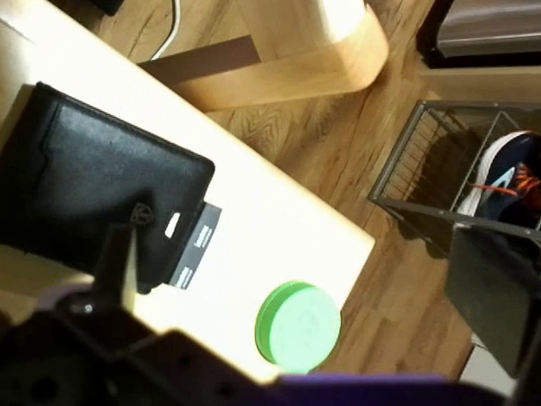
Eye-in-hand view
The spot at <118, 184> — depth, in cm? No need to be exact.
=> Looks like 32 centimeters.
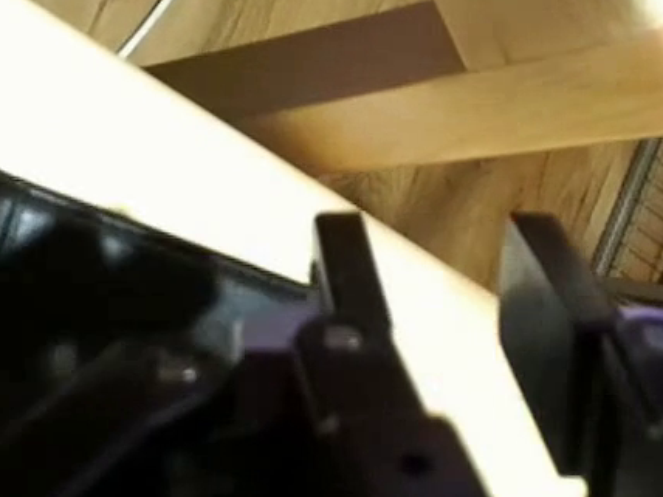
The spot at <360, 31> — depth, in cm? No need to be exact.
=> Looks like 31 centimeters.
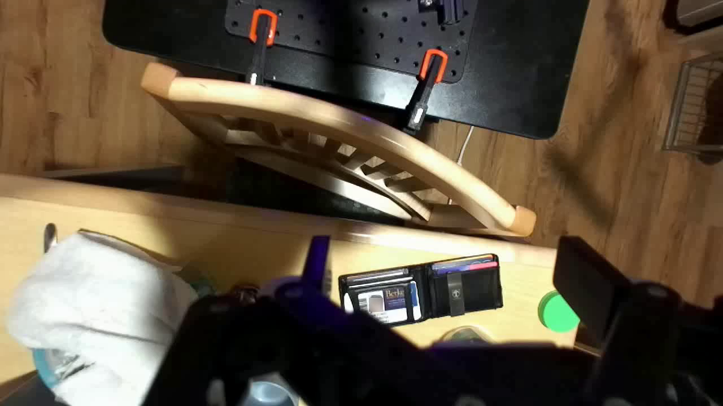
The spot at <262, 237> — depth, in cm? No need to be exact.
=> Looks like 55 centimeters.
